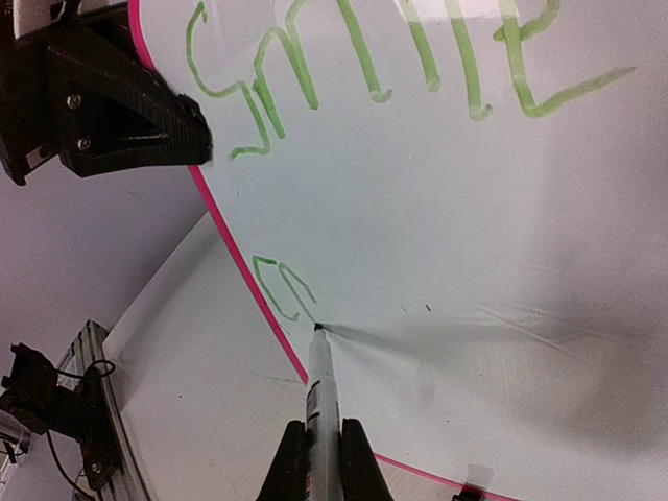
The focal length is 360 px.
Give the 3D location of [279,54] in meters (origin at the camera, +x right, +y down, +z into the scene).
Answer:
(-0.012, -0.050, 0.081)

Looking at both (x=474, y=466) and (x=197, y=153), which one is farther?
(x=474, y=466)

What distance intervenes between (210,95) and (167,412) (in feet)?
1.216

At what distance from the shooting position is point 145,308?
507 mm

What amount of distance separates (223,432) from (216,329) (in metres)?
0.126

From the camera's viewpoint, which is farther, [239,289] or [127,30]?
[239,289]

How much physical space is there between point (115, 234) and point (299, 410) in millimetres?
426

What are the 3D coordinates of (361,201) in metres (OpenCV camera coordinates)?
(0.009, -0.013, 0.096)

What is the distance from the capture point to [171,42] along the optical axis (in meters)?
0.098

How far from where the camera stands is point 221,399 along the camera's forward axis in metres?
0.328

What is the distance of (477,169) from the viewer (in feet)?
0.235

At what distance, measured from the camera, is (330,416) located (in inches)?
3.85

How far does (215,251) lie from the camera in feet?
1.612

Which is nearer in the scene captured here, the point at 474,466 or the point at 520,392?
the point at 520,392

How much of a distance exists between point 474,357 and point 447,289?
29 millimetres

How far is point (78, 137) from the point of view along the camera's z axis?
0.403ft

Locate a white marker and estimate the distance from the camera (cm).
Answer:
[321,386], 11.1 cm

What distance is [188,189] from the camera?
0.574 metres
